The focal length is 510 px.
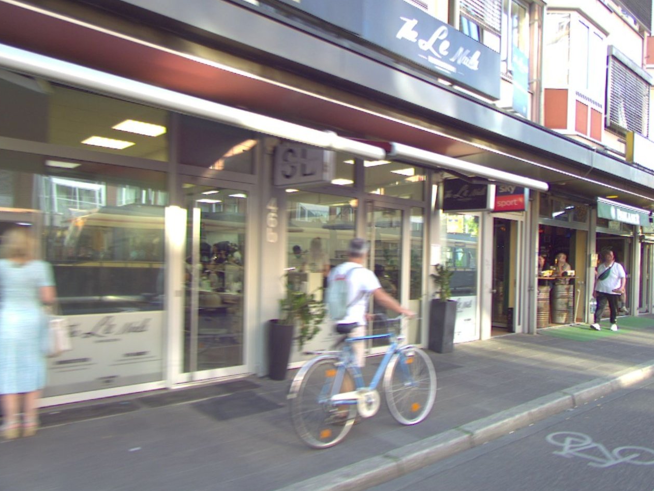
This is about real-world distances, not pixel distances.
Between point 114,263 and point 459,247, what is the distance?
598cm

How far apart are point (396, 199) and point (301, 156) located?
2.49 m

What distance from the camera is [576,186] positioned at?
38.5ft

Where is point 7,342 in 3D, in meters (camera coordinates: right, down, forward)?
(-2.43, 0.71, 3.76)

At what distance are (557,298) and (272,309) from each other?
844cm

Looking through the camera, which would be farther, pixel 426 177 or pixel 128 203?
pixel 426 177

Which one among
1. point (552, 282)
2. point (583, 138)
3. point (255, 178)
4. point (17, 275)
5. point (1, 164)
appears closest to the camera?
point (17, 275)

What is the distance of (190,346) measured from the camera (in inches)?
333

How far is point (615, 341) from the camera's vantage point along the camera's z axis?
32.5 ft

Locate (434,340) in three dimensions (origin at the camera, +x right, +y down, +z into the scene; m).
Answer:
(1.70, 1.46, 8.23)

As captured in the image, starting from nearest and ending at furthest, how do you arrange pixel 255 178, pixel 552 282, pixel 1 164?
1. pixel 1 164
2. pixel 255 178
3. pixel 552 282

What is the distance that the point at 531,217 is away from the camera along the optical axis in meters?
10.7

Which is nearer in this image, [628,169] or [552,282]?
[628,169]

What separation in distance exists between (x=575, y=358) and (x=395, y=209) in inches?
142

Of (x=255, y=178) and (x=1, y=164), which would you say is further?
(x=255, y=178)

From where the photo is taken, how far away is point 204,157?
5.71 meters

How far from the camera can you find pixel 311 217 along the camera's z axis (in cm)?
1311

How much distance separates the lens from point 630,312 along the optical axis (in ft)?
49.0

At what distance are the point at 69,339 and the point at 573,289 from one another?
37.2ft

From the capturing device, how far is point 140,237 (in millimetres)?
5108

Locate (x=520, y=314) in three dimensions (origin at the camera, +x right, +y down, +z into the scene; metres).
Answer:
(3.88, 1.35, 10.51)

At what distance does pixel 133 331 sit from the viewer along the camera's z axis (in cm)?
504

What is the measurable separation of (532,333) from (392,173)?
4.05m
